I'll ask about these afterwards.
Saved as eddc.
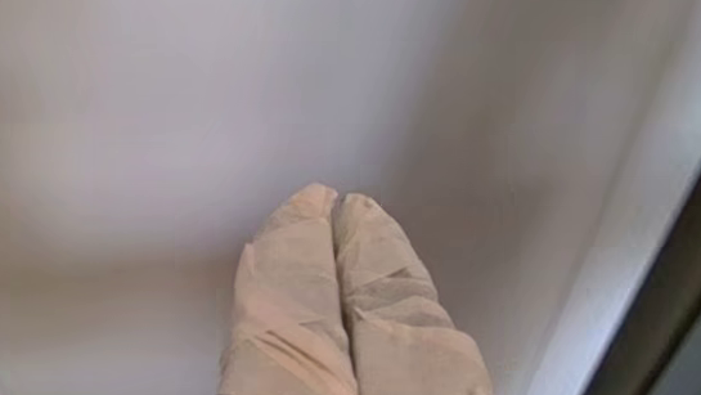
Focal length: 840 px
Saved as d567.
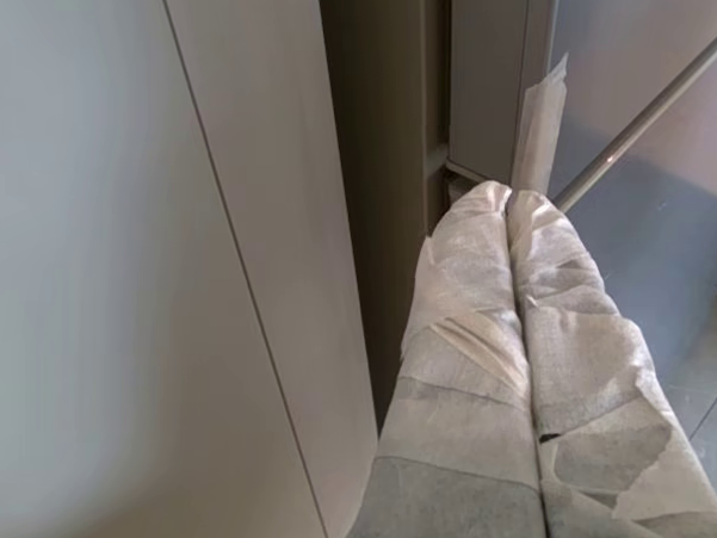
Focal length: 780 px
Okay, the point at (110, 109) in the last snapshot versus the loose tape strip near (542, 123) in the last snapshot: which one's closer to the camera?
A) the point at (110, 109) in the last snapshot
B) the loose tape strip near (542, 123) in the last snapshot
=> A) the point at (110, 109) in the last snapshot
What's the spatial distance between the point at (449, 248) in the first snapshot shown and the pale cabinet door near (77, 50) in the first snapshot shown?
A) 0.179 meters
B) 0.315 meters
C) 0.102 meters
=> B) 0.315 meters
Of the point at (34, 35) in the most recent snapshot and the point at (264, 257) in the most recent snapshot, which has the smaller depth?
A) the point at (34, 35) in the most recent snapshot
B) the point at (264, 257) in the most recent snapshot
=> A) the point at (34, 35) in the most recent snapshot
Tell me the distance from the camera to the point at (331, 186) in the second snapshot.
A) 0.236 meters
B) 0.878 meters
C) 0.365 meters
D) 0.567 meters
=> C) 0.365 meters
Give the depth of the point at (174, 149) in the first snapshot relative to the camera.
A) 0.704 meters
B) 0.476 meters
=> B) 0.476 meters
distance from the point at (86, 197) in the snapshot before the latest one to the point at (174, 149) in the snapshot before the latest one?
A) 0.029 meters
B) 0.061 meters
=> B) 0.061 meters
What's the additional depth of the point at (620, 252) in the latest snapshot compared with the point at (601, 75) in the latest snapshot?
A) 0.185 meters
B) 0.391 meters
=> A) 0.185 meters
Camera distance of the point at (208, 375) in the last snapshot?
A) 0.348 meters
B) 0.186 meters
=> A) 0.348 meters
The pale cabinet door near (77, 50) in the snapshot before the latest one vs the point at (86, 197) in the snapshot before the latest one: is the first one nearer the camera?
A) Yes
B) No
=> A) Yes
